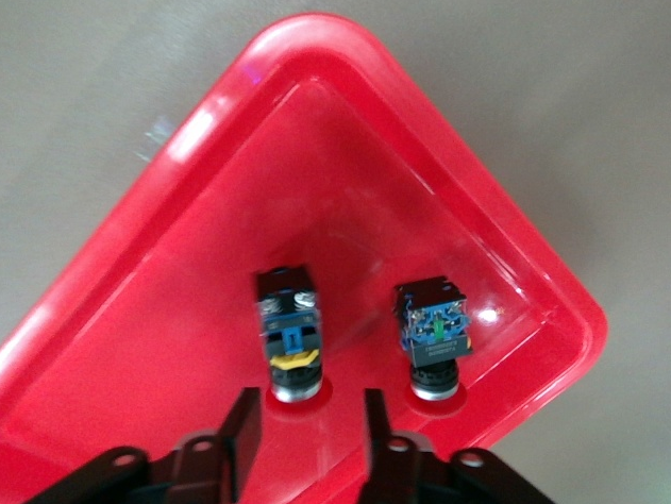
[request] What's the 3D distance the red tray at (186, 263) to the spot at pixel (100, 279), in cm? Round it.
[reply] 4
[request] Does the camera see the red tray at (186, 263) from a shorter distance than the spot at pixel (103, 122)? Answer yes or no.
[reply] No
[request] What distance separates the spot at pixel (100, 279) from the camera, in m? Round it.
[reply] 0.19
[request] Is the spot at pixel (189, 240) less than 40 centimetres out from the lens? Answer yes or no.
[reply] Yes
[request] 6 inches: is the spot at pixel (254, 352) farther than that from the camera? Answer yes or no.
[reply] Yes
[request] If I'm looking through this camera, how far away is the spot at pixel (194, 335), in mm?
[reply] 236
